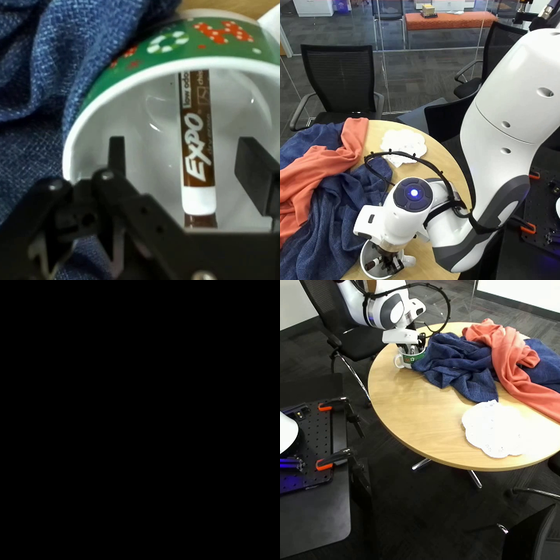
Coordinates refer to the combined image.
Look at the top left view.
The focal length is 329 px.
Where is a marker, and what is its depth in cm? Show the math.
Position in the image: (198, 137)
Endpoints: (181, 150), (212, 148)
Size in pixels = √((212 - 181)² + (150 - 148)²) = 31 px
Actual size ≈ 1.5 cm
Depth = focal length × actual size / size in pixels = 329 × 1.5 / 31 = 15.9 cm
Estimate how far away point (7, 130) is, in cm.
20.6
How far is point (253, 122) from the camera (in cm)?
20.0
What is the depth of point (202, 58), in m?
0.104
